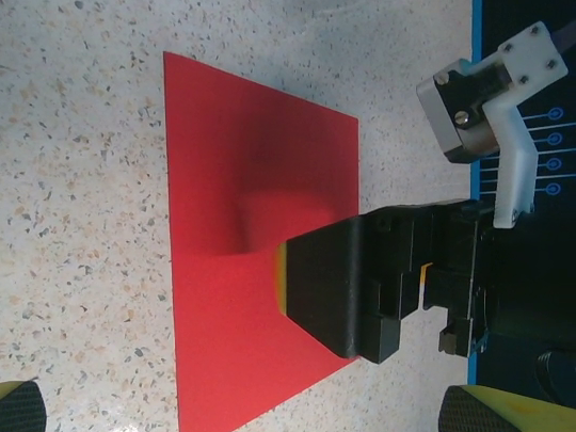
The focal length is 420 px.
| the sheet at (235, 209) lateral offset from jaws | left 0.4 centimeters |
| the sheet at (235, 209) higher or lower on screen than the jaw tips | higher |
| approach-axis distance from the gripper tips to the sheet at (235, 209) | 14.7 centimeters |
